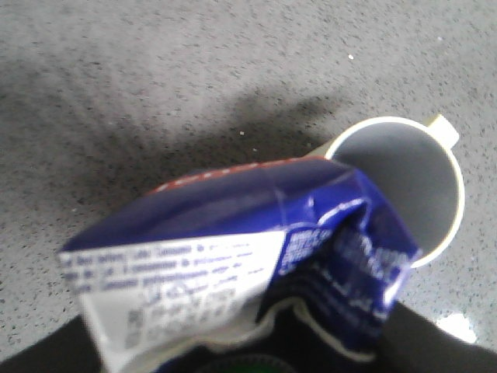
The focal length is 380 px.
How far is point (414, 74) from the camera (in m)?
0.33
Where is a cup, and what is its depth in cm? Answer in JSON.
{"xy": [406, 155], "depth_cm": 24.8}
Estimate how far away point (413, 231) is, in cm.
24.1
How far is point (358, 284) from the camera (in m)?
0.07
